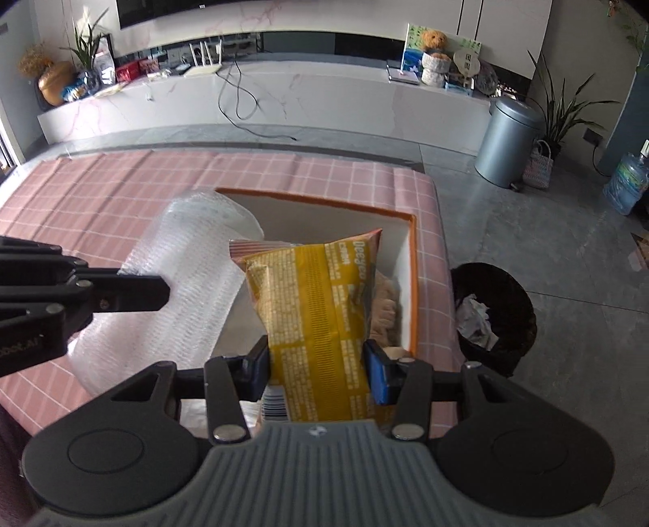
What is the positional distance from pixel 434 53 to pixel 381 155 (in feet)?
1.956

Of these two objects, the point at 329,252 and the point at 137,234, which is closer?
the point at 329,252

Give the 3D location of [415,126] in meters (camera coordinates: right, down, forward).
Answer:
(0.457, -0.716, 1.296)

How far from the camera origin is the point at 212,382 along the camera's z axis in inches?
3.11

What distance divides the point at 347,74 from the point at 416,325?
136.7cm

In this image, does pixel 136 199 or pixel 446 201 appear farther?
pixel 446 201

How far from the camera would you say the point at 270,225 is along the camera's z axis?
1.079ft

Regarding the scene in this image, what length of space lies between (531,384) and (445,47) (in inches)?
57.89

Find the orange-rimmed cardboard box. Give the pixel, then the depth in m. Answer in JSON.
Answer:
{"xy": [413, 284], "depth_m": 0.240}

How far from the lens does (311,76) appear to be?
3.865 feet

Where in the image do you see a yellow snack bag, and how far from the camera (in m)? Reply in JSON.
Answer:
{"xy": [314, 300], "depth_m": 0.119}

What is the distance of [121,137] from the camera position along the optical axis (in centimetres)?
144.0

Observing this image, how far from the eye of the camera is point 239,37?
1218 millimetres

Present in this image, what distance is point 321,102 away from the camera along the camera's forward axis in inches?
50.43

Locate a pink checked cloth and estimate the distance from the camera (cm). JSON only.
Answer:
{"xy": [102, 195], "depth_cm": 47.3}

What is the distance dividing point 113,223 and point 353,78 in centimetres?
119.1

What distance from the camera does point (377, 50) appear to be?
4.004ft

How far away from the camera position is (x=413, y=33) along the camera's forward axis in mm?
1076

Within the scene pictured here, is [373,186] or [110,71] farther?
[110,71]

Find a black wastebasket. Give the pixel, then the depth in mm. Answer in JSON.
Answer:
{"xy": [493, 320], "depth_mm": 639}

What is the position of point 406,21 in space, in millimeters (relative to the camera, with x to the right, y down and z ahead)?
(415, -1232, 1049)
